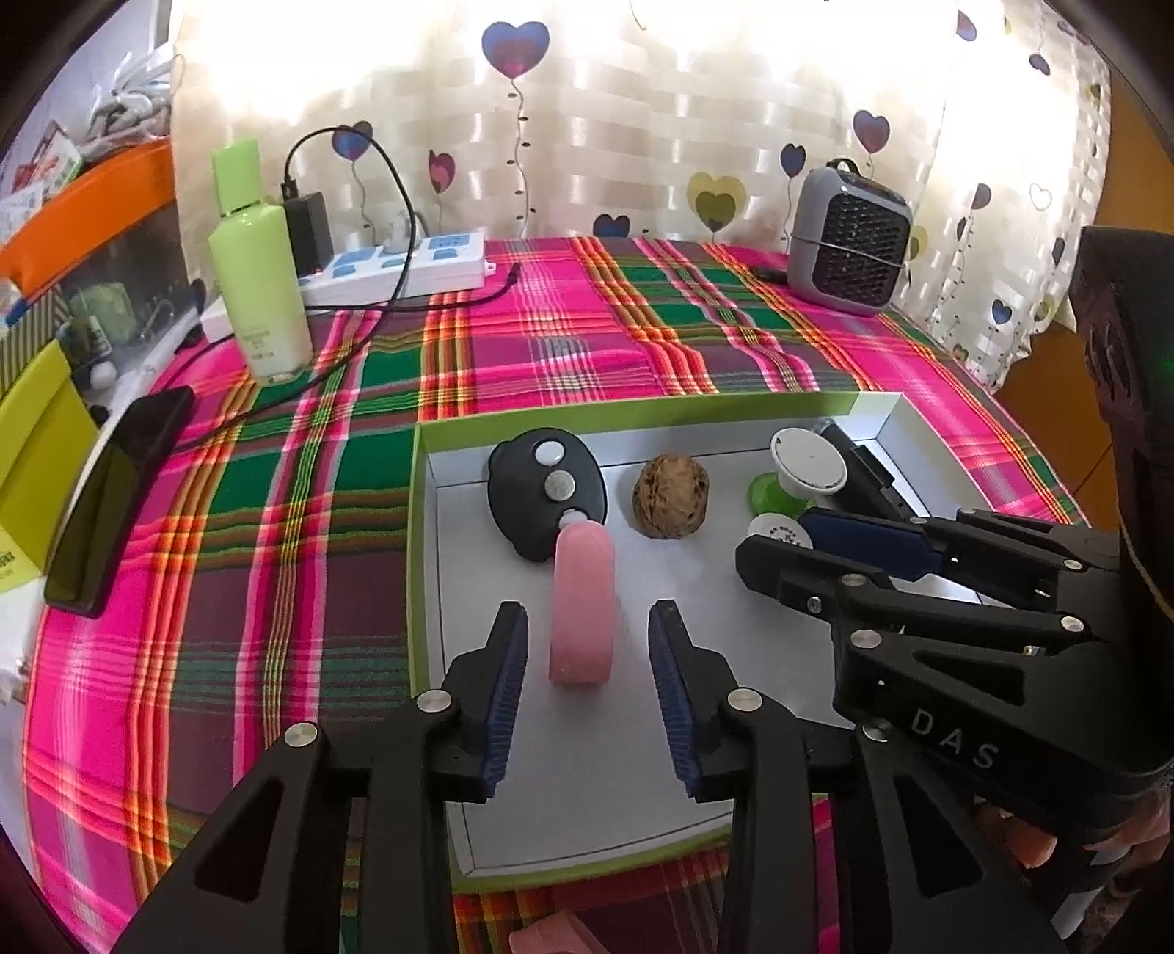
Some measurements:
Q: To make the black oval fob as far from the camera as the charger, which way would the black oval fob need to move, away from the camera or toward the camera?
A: away from the camera
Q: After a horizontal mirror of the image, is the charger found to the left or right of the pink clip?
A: right
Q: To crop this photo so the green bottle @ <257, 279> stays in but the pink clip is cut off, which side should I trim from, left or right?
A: right
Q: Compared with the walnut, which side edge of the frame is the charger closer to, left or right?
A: left
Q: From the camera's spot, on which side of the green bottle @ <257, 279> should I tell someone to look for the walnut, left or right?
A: right
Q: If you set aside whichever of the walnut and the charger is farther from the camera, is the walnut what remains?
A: yes
